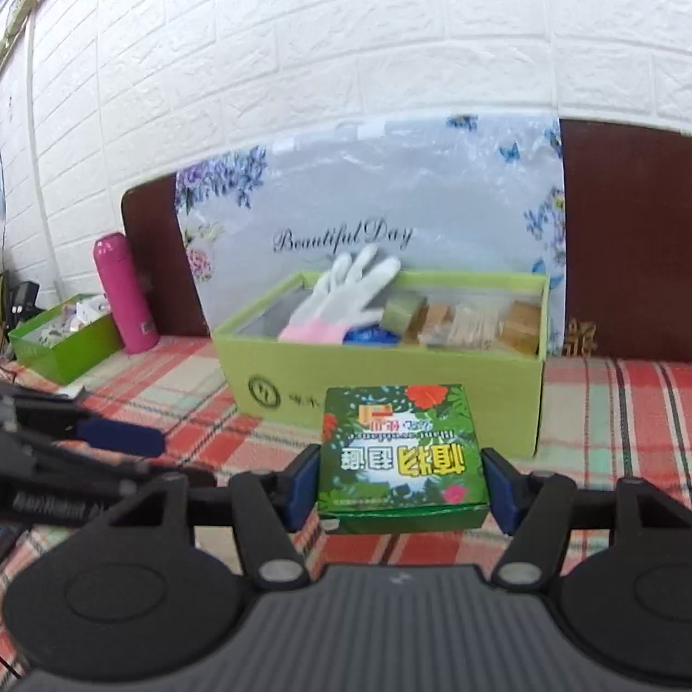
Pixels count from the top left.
width (the small green box at pixel <399, 456>):
2 in
point-to-point distance the small green box at pixel <399, 456>–the white glove at pixel <338, 300>:
10 in
